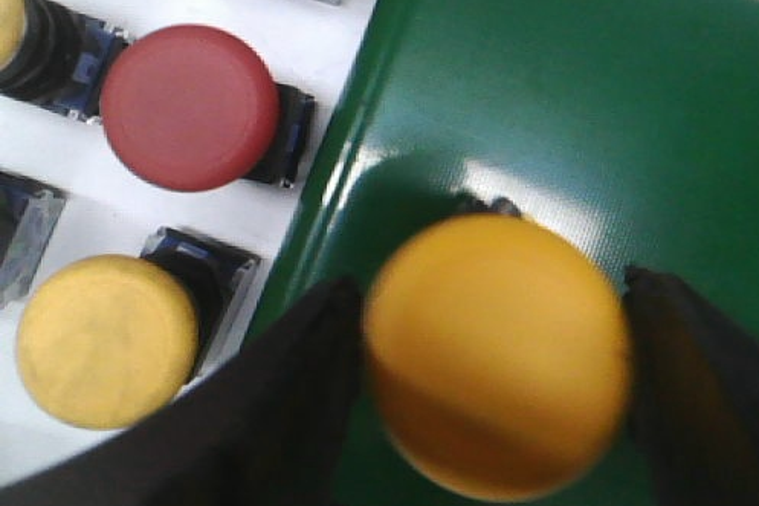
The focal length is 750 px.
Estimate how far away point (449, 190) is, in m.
0.18
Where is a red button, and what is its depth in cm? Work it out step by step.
Location: (188, 95)
Endpoints: (112, 147), (266, 70)
Apparent size = √((266 − 112)² + (147 − 70)²) = 172 px
Real size ≈ 3.8 cm
Depth = focal length × real size ÷ apparent size = 750 × 3.8 ÷ 172 = 16.6 cm
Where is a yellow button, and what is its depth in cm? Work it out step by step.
Location: (107, 338)
Endpoints: (107, 256), (107, 427)
Apparent size = 427 − 256 = 171 px
Real size ≈ 3.7 cm
Depth = focal length × real size ÷ apparent size = 750 × 3.7 ÷ 171 = 16.2 cm
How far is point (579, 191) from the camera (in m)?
0.18
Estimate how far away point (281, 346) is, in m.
0.10
